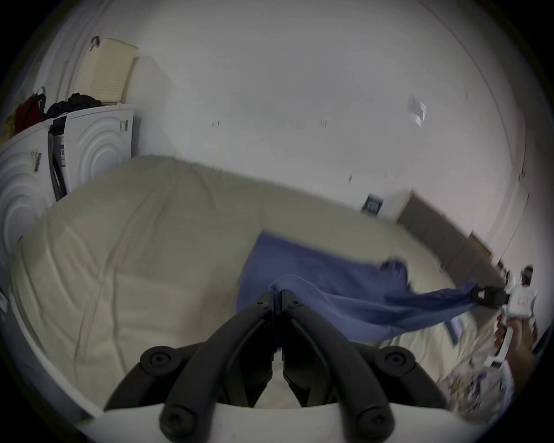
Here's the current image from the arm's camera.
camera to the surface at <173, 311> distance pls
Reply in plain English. Seen from the camera, the surface at <173, 311> lies at a depth of 233 millimetres.
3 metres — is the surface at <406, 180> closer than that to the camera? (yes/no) Yes
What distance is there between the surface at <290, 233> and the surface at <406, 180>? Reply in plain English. In the real scene, the surface at <290, 233> and the surface at <406, 180> are separated by 1256 millimetres, point to point.
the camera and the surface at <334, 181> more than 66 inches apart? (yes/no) No
